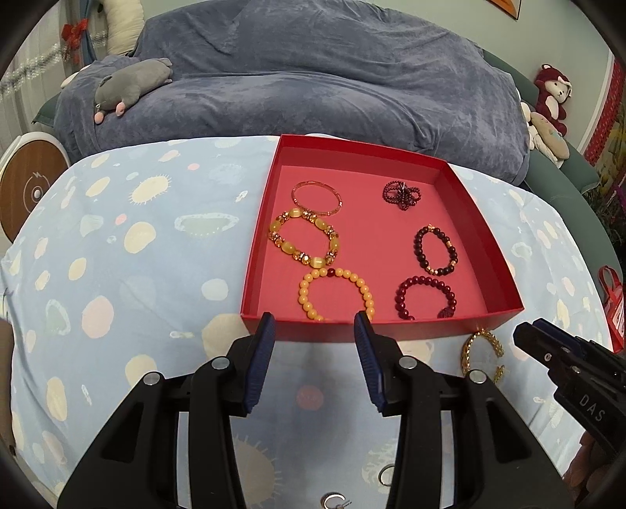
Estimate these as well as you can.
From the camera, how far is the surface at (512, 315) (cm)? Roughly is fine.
~16 cm
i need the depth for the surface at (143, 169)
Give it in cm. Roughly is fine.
~30 cm
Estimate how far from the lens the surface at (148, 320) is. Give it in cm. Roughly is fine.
~17 cm
